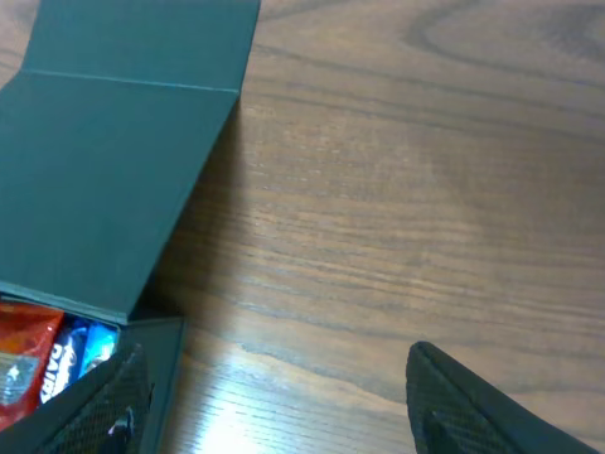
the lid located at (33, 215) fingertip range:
0.222 m
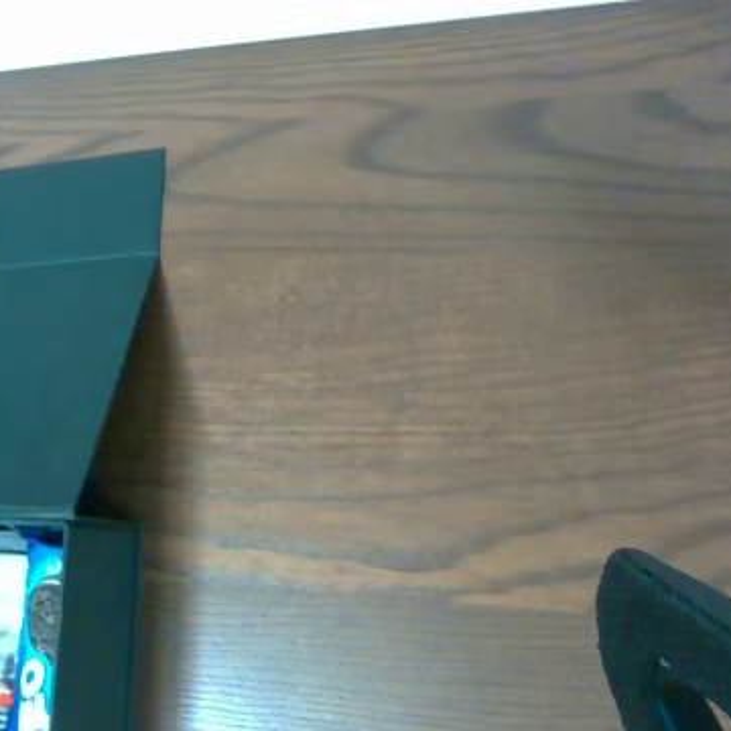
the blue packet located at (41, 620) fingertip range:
0.275 m
